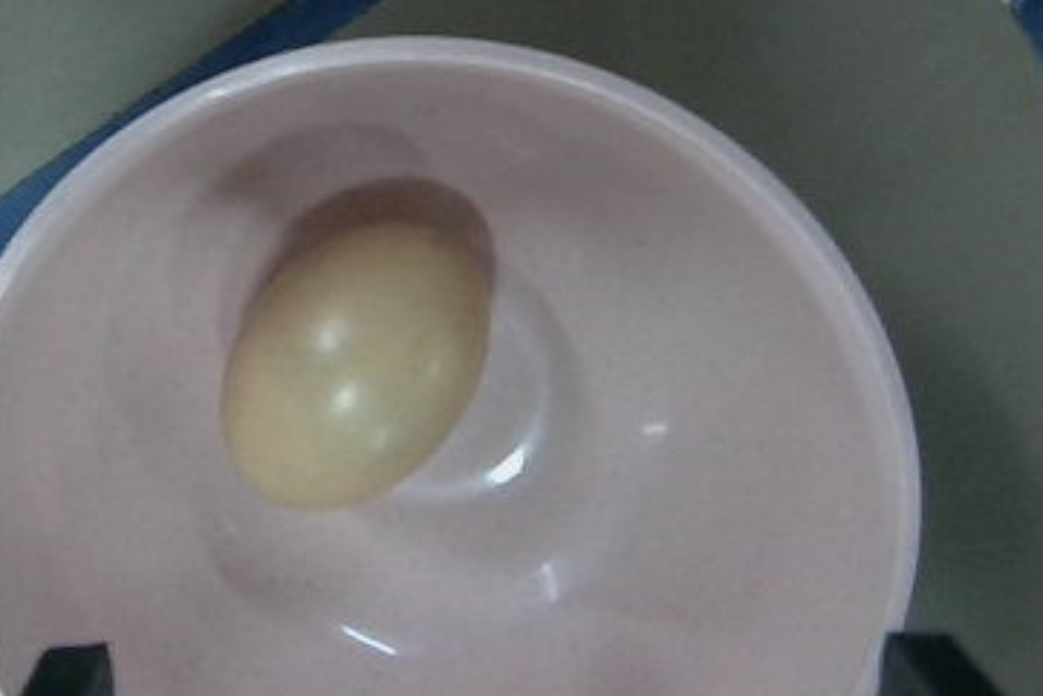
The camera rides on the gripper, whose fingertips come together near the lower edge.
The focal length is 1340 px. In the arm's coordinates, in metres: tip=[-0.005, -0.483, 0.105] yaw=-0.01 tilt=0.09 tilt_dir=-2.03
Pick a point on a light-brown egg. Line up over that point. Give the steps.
Light-brown egg: at (356, 365)
Spot straight below the gripper: (467, 402)
Offset right in the picture ≈ -0.020 m
Offset up in the picture ≈ 0.017 m
Picture right, in the arm's axes = (cos(yaw), sin(yaw)) = (cos(-0.01), sin(-0.01)) = (1.000, -0.010)
Picture up, in the arm's axes = (-sin(yaw), cos(yaw)) = (0.010, 1.000)
Move = offset right * picture right + offset up * picture up = -0.020 * (1.000, -0.010) + 0.017 * (0.010, 1.000) = (-0.020, 0.017) m
Target = tip + move = (-0.005, -0.483) + (-0.020, 0.017) = (-0.025, -0.466) m
Distance to move = sqrt((-0.020)^2 + 0.017^2) = 0.026 m
Lined up before the move (within 0.02 m)? 0.026 >= 0.02, so no
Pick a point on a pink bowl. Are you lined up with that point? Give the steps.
Pink bowl: at (723, 659)
Spot straight below the gripper: (467, 402)
Offset right in the picture ≈ 0.043 m
Offset up in the picture ≈ -0.035 m
Picture right, in the arm's axes = (cos(yaw), sin(yaw)) = (cos(-0.01), sin(-0.01)) = (1.000, -0.010)
Picture up, in the arm's axes = (-sin(yaw), cos(yaw)) = (0.010, 1.000)
Move = offset right * picture right + offset up * picture up = 0.043 * (1.000, -0.010) + (-0.035) * (0.010, 1.000) = (0.043, -0.035) m
Target = tip + move = (-0.005, -0.483) + (0.043, -0.035) = (0.038, -0.518) m
Distance to move = sqrt(0.043^2 + (-0.035)^2) = 0.055 m
Lined up (within 0.02 m)? 0.055 >= 0.02, so no
